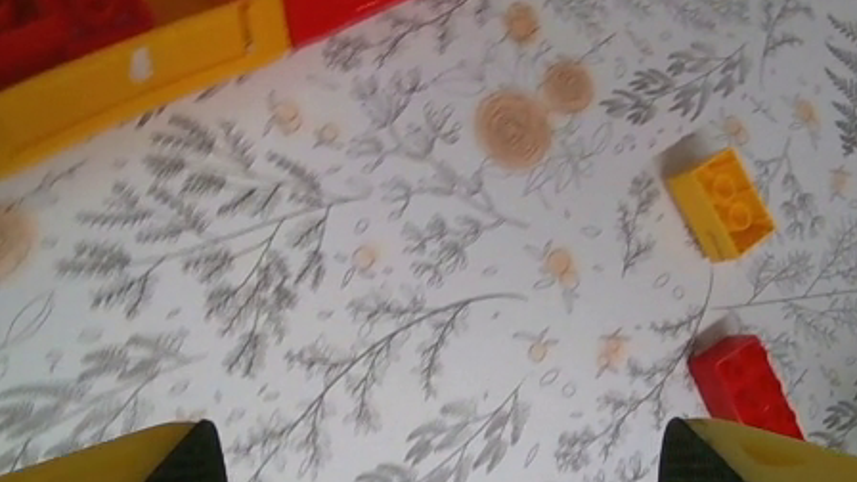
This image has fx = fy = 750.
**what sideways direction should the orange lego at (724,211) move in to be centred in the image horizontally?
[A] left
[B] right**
A

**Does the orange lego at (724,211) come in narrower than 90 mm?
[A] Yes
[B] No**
A

